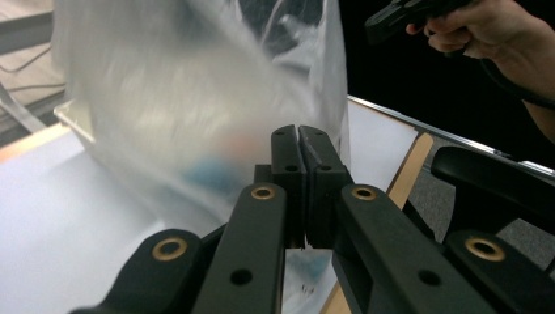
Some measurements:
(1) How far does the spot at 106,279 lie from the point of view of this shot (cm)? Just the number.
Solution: 32.8
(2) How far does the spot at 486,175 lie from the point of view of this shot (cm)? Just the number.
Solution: 46.7
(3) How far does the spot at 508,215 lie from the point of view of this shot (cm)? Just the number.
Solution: 45.3
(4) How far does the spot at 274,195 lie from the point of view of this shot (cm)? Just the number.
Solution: 7.8
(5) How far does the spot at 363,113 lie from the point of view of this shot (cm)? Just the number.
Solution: 62.6
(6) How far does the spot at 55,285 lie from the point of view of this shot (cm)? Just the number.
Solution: 31.8
